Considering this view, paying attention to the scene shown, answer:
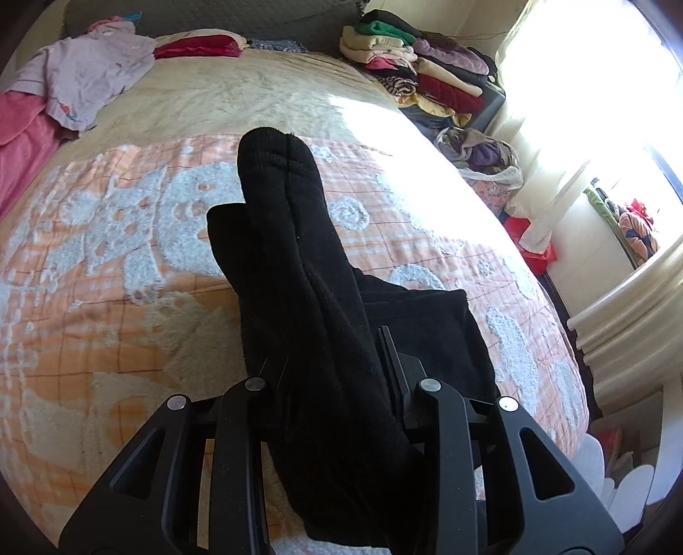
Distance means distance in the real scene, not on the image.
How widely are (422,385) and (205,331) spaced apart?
204 millimetres

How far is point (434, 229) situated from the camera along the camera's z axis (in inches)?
16.42

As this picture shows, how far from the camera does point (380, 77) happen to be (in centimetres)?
113.8

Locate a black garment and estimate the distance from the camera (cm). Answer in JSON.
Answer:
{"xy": [324, 324], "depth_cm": 8.9}

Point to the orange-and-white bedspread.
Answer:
(106, 273)

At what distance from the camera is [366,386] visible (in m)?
0.079

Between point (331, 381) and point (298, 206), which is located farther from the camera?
point (298, 206)

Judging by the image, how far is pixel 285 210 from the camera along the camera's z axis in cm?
10.3

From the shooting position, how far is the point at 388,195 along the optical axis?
16.96 inches

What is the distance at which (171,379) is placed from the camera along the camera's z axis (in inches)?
6.96

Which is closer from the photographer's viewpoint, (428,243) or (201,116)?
(428,243)

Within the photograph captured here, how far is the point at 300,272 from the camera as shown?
9.4cm

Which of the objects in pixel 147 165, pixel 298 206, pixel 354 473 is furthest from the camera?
pixel 147 165

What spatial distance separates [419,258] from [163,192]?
36.9 centimetres

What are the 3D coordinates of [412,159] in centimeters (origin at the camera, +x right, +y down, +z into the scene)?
(16.8, -26.8, 56.6)

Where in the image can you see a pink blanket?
(21, 144)

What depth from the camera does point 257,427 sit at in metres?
0.063

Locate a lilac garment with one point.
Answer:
(89, 72)

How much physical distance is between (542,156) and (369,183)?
1435 mm

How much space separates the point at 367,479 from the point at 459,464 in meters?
0.034

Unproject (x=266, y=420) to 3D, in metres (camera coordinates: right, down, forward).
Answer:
(-0.022, 0.043, 0.066)
